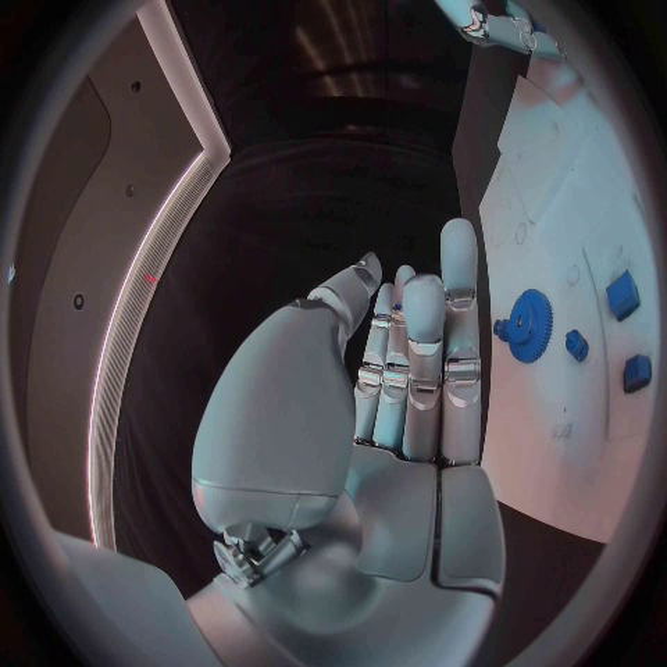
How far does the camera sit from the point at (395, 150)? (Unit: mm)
~842 millimeters
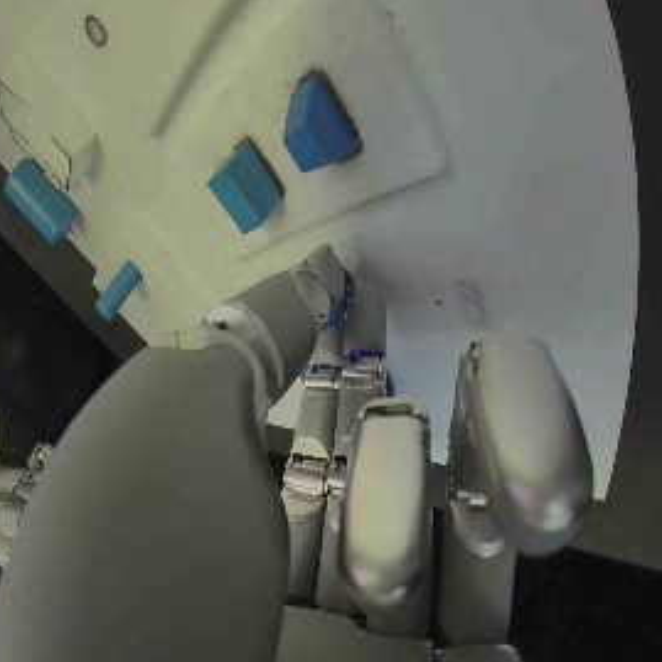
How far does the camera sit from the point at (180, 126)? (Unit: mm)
~133 millimeters
